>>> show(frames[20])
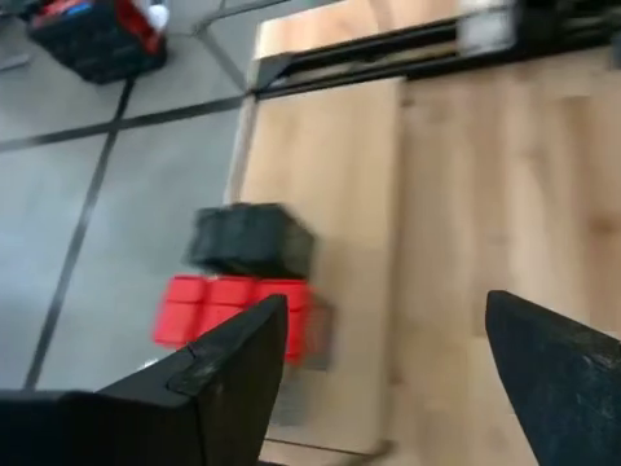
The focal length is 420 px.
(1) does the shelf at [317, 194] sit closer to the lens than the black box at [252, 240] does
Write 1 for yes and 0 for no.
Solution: 0
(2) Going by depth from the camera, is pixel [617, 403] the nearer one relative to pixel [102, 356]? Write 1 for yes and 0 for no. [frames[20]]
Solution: 1
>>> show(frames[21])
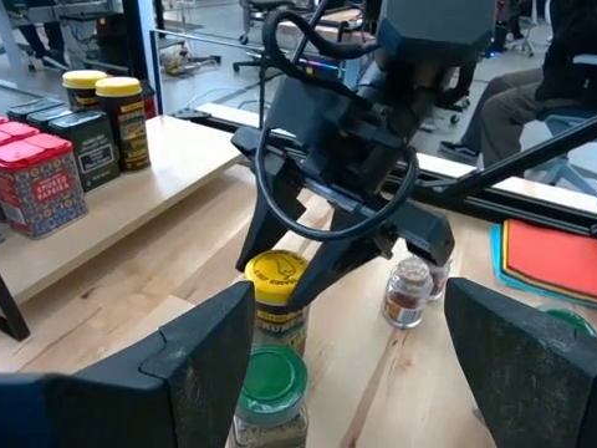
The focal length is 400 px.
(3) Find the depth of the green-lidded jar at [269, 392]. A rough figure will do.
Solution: 21 cm
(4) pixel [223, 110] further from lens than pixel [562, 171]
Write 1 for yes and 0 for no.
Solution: 0
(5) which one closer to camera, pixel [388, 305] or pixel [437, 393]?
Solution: Pixel [437, 393]
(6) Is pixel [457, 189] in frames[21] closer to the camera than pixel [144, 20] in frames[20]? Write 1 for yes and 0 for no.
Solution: 1
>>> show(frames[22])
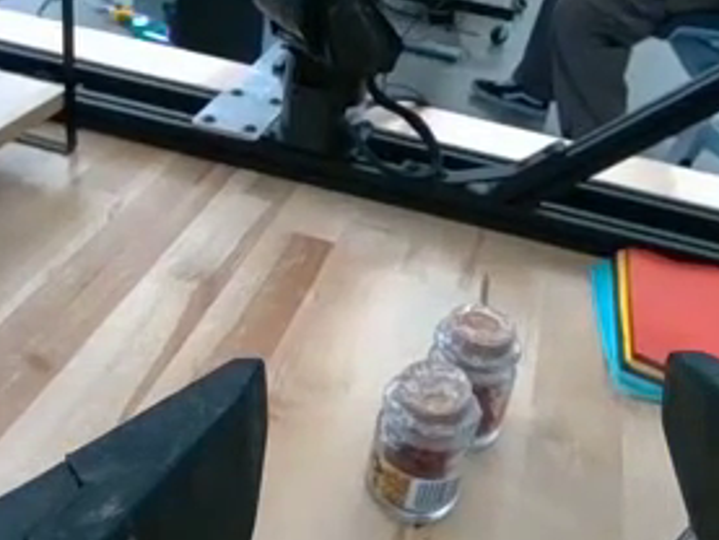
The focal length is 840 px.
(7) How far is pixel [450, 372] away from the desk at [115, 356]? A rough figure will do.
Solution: 17 cm
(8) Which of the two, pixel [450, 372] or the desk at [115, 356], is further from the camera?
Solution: The desk at [115, 356]
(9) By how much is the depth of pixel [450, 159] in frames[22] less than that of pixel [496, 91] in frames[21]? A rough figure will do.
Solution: 163 cm
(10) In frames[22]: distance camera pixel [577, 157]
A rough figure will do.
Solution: 52 cm
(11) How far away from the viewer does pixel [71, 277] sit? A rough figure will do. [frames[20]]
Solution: 193 cm
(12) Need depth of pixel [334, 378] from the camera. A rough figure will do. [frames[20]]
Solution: 39 cm
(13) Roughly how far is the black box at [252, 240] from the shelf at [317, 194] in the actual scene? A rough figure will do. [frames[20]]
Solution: 12 cm
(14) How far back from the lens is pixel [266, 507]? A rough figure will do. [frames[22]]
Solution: 35 cm
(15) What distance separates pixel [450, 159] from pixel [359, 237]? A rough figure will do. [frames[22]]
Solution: 11 cm
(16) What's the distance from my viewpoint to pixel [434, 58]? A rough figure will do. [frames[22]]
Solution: 303 cm
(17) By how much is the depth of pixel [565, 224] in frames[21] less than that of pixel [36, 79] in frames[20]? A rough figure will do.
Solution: 221 cm
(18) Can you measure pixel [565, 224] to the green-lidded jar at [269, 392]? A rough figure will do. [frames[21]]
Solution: 51 cm
